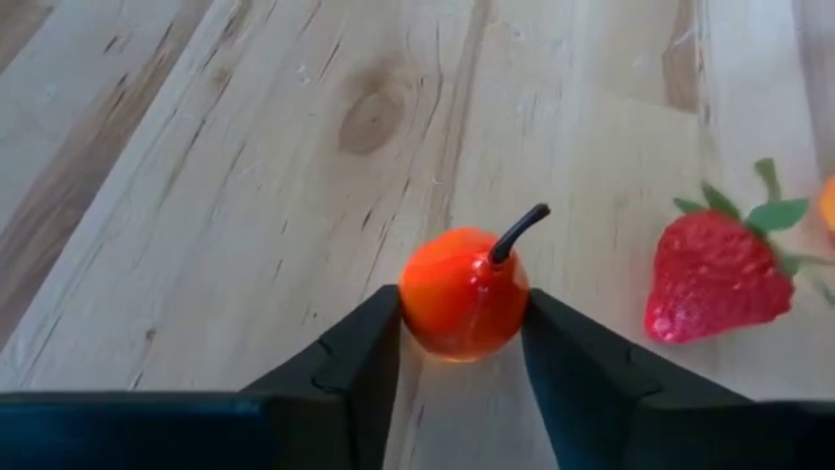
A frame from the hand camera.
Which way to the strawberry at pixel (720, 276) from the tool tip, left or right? right
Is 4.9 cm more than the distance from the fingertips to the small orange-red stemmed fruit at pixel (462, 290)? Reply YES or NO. YES
